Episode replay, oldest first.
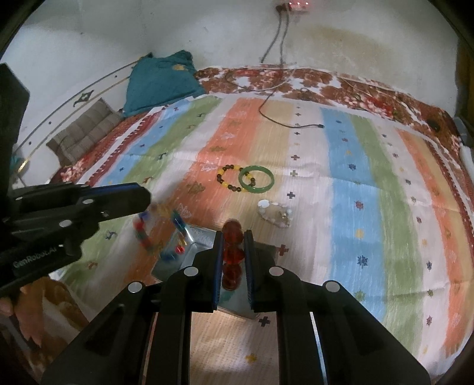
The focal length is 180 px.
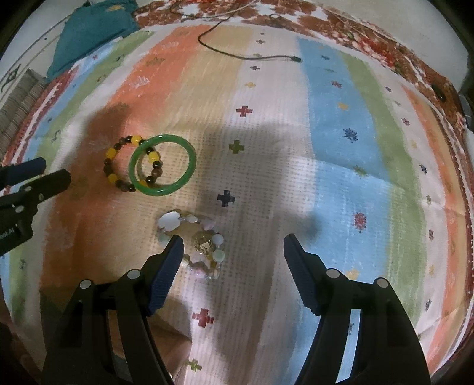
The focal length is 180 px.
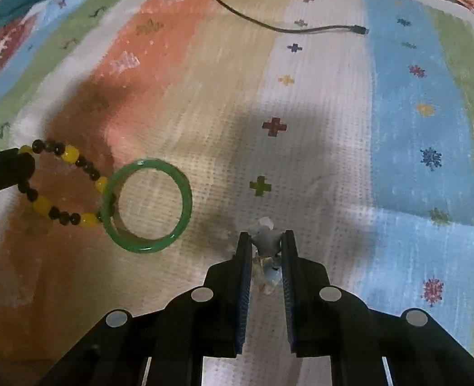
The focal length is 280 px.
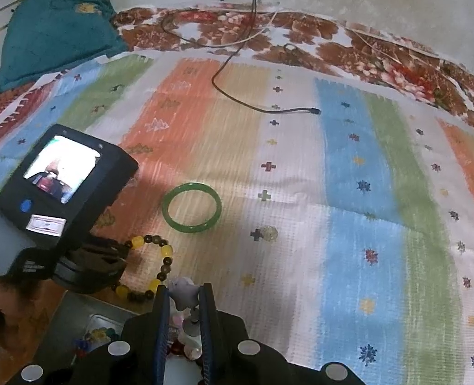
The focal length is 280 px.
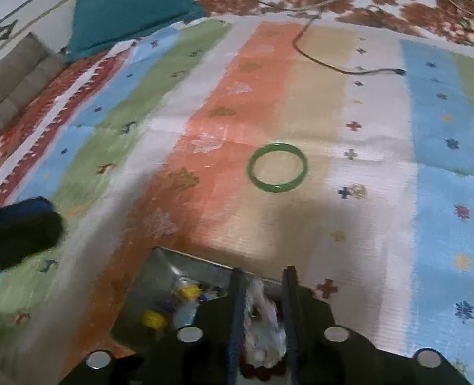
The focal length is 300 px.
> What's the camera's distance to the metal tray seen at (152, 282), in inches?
roughly 9.6 inches
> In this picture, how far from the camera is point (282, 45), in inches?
roughly 21.2 inches
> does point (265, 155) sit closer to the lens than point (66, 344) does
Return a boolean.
false
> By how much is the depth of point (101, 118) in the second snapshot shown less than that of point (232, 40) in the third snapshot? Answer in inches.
2.8 inches
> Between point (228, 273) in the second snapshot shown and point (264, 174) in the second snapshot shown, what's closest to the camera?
point (228, 273) in the second snapshot shown
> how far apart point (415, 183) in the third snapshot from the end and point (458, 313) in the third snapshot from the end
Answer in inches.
roughly 4.5 inches
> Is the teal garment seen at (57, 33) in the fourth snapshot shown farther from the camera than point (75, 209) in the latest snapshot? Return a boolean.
true
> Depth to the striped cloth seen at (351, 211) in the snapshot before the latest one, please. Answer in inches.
roughly 13.6 inches
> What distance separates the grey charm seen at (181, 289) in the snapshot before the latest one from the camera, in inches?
roughly 4.5 inches
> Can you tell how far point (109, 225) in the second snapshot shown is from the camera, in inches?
roughly 6.1 inches
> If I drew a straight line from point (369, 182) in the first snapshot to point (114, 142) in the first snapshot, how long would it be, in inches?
roughly 32.4 inches
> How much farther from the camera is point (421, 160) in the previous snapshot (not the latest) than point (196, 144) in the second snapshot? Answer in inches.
10.2 inches
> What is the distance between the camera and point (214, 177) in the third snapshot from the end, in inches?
roughly 8.4 inches
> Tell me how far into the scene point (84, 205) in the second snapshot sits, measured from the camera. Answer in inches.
roughly 6.3 inches
